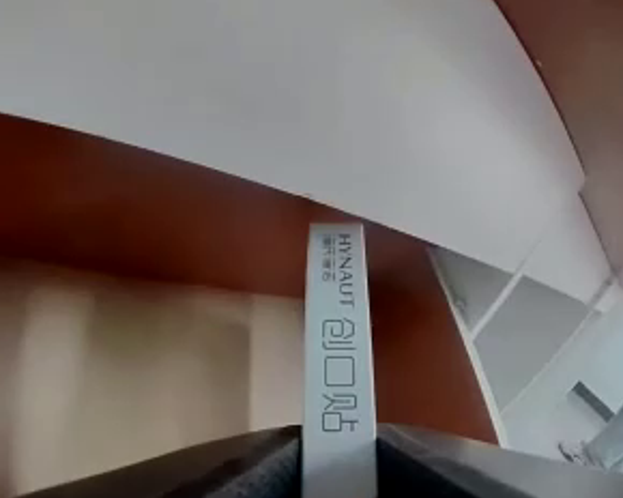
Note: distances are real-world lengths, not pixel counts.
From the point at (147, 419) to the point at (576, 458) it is 79 inches.
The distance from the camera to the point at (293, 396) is 8 inches.
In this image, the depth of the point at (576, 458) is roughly 46 inches.
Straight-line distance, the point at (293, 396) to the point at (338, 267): 5 inches.
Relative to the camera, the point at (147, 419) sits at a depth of 6 inches.
